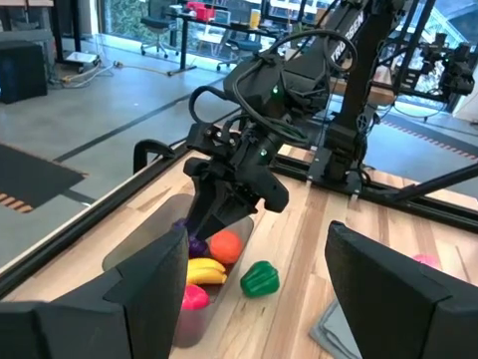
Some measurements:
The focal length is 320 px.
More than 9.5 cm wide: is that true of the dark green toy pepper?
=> no
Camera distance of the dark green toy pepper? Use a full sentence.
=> Looking through the camera, the dark green toy pepper is about 44.7 cm away.
